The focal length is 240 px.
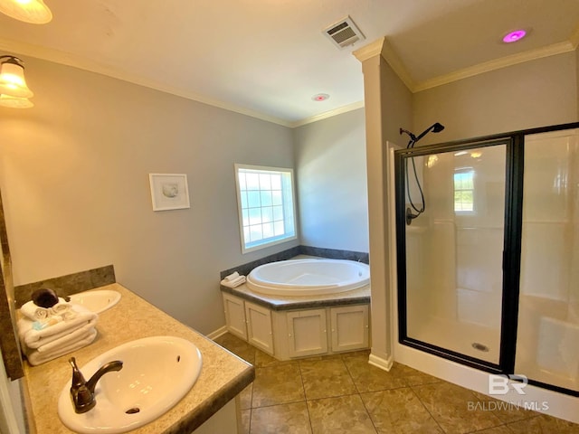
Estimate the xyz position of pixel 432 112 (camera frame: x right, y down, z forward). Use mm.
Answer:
(1412, -1029, 2348)

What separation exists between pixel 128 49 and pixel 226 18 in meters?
0.79

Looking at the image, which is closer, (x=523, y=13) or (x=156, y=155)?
(x=523, y=13)

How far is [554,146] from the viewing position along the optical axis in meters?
1.59

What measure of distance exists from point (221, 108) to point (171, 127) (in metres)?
0.64

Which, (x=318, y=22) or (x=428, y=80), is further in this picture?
(x=428, y=80)

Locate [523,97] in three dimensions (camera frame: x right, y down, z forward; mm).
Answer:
(1949, -999, 1986)

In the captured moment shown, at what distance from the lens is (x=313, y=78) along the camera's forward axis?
2184 mm

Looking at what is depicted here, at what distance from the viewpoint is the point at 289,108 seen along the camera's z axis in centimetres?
293

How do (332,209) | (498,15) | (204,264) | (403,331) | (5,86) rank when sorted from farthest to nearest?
(332,209) → (204,264) → (403,331) → (498,15) → (5,86)

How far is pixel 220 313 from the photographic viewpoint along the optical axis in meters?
2.63

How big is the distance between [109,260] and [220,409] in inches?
63.8

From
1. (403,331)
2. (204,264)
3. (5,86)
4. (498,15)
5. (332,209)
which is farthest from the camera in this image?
(332,209)

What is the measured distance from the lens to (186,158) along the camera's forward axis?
2326 mm

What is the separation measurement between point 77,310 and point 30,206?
0.94 metres

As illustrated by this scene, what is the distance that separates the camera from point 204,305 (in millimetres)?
2482

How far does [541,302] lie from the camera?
1.69m

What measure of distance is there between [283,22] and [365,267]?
2397mm

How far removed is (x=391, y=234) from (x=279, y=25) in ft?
5.53

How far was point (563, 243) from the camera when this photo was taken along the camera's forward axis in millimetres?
1657

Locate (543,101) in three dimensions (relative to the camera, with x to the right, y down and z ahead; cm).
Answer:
(205, -93, 193)

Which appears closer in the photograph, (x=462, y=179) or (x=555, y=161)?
(x=555, y=161)

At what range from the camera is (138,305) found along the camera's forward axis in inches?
59.7
